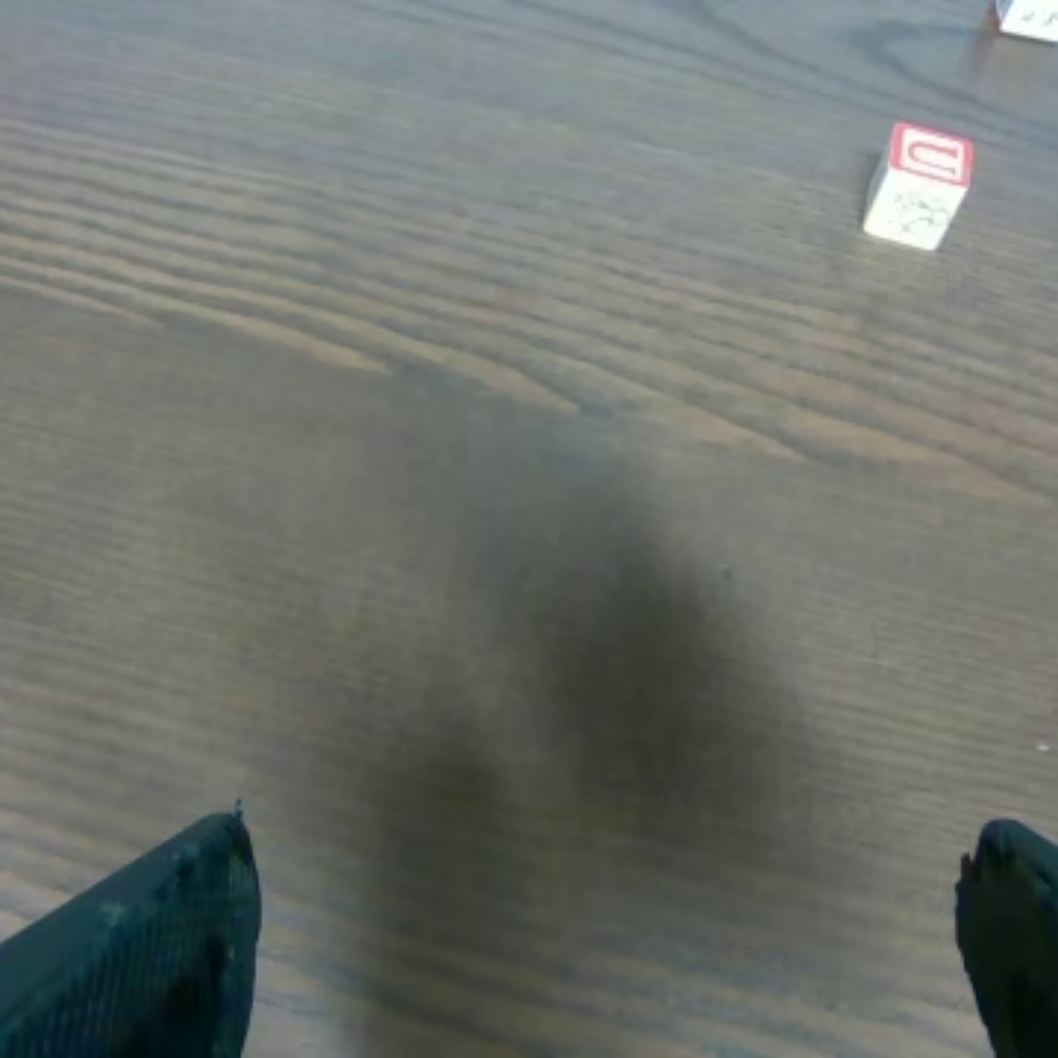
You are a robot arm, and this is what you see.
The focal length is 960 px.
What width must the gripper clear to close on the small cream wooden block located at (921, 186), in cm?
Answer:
3.2 cm wide.
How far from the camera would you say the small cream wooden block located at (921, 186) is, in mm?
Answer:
Its depth is about 346 mm.
